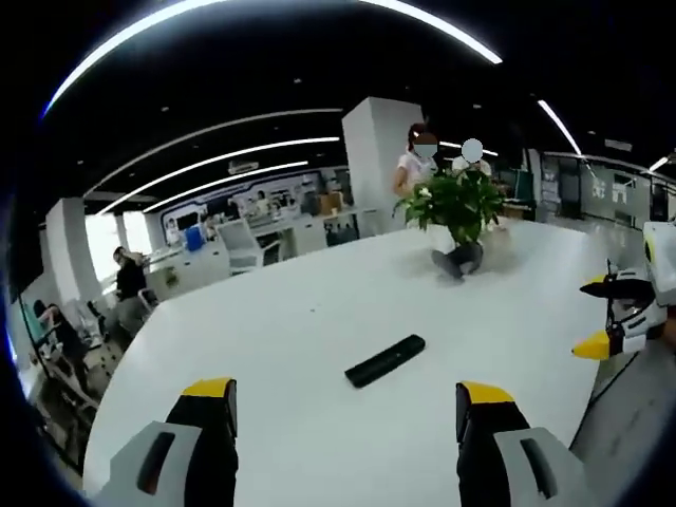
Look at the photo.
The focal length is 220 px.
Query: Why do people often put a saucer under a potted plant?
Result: It catches water that drains out of the pot so the surface below stays dry.
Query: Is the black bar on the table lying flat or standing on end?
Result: It is lying flat on the table.
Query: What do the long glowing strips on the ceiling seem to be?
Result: They seem to be long white lights fixed to a dark ceiling.
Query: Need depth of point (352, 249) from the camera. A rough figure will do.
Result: 105 cm.
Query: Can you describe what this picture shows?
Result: A wide-angle view of an office shows a white table with a slim black bar and a leafy green plant on it, gripper fingers with yellow tips at the edges, and people in the background.
